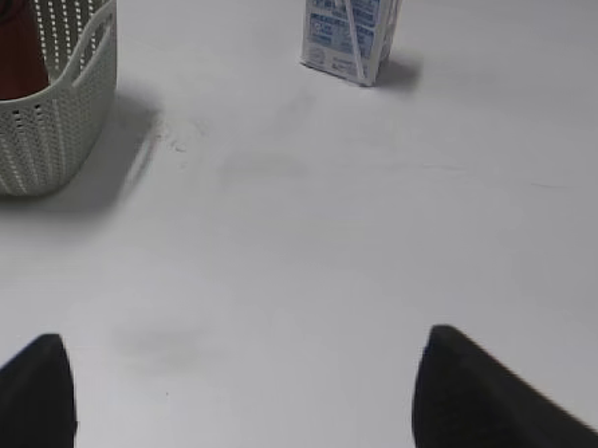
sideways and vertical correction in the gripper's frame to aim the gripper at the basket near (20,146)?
Left by 125 mm / down by 31 mm
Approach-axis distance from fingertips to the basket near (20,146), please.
271 mm
